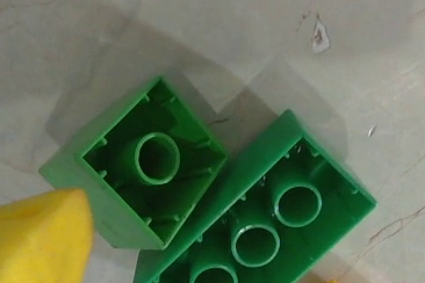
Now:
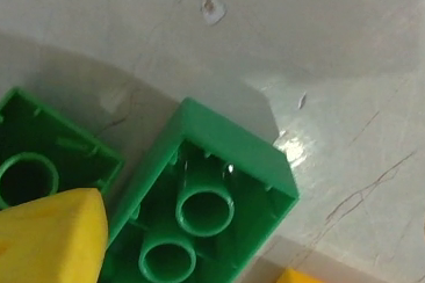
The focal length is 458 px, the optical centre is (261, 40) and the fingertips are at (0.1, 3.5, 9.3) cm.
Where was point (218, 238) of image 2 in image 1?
[296, 233]
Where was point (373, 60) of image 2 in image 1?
out of view
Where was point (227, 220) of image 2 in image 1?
[314, 215]
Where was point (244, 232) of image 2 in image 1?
[317, 231]
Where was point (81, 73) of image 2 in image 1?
[203, 73]
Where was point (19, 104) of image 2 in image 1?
[160, 90]
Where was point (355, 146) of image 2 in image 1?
[406, 178]
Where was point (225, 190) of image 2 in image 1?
[316, 189]
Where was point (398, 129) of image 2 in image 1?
out of view
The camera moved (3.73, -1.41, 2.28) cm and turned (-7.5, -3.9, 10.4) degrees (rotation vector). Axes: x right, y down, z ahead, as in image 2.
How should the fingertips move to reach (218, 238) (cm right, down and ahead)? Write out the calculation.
Match in image 1: (296, 233)
Lens distortion: small
Without the rotation = (296, 233) rotated by (7.5, 3.9, -10.4) degrees = (353, 156)
Parallax in x = 353 − 218 = 135 px
Pixels from centre = 353 − 261 = 92 px
Depth = (focal length × move right − pixels from centre × move ahead) / parallax = (458 × 3.73 − 92 × 2.28) / 135 = (1708.34 − 209.76) / 135 = 1498.58 / 135 = 11.1 cm
Right of the camera = (x − centre x) × depth / focal length = (218 − 261) × 11.1 / 458 = -1.0 cm
Down from the camera = (y − centre y) × depth / focal length = (238 − 40) × 11.1 / 458 = 4.8 cm
Offset = (right, down, depth) − fingertips = (-1.0, 4.8, 11.1) − (0.1, 3.5, 9.3) = (-1.1, 1.3, 1.8) cm
Between the fingers? no
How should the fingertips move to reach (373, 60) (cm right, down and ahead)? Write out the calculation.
Match in image 1: out of view, so can't triangulate
Depth by eye ≈ 12.1 cm
Right of the camera = (x − centre x) × depth / focal length = (373 − 261) × 12.1 / 458 = 3.0 cm
Down from the camera = (y − centre y) × depth / focal length = (60 − 40) × 12.1 / 458 = 0.5 cm
Offset = (right, down, depth) − fingertips = (3.0, 0.5, 12.1) − (0.1, 3.5, 9.3) = (2.9, -3.0, 2.8) cm
Between the fingers? no
